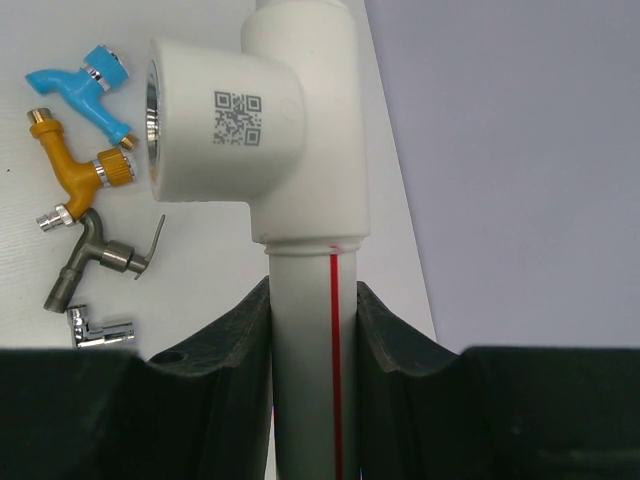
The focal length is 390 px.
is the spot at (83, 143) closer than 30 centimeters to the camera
Nope
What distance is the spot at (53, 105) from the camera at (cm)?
About 39.1 centimeters
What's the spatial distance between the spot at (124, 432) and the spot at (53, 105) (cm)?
About 46.6 centimeters
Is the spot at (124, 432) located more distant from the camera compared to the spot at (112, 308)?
Nope
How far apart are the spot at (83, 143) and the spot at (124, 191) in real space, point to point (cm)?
About 6.2 centimeters
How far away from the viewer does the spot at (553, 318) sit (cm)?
About 53.3 centimeters
